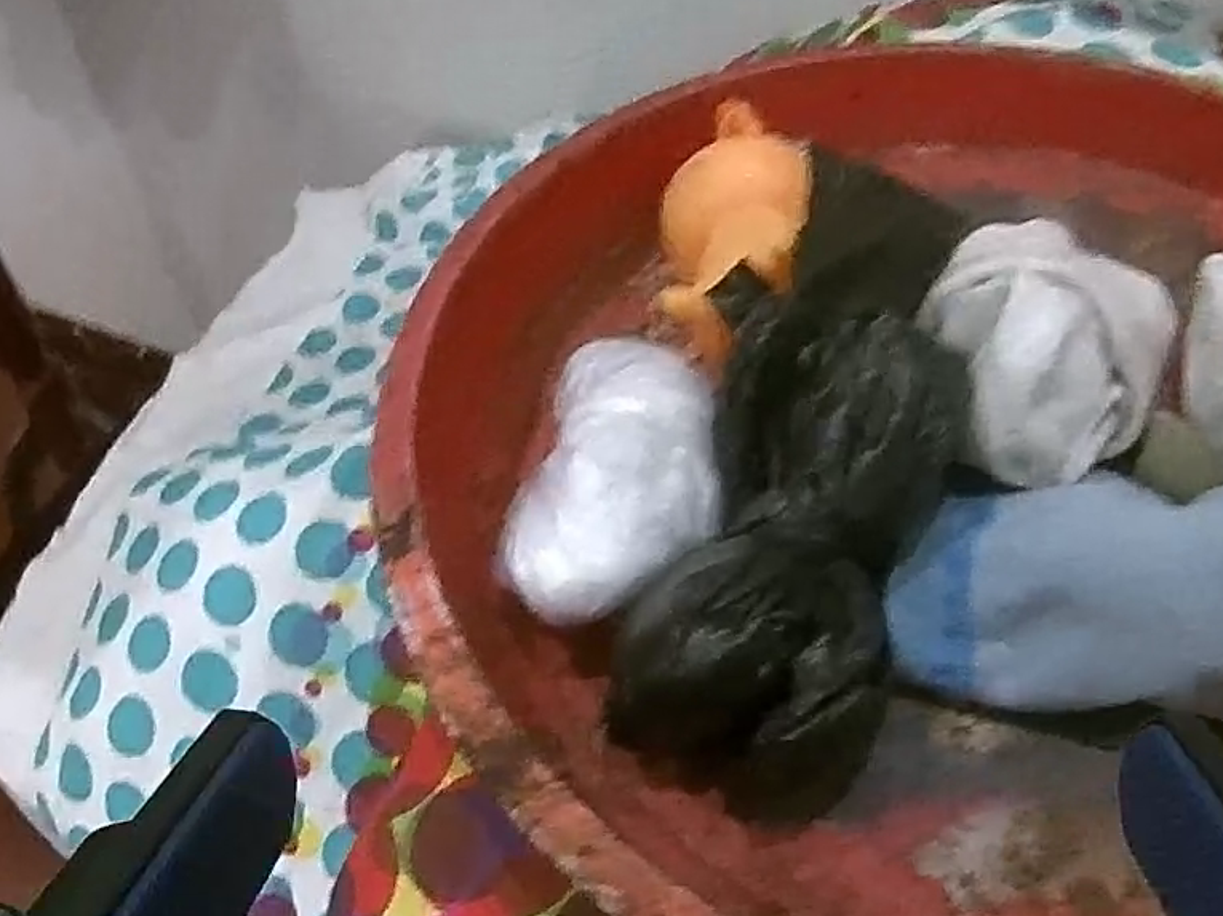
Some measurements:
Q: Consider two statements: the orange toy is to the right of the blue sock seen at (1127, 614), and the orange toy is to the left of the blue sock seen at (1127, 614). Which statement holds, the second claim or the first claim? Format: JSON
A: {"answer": "the second claim"}
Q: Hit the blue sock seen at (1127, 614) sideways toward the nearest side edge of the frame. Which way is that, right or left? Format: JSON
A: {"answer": "right"}
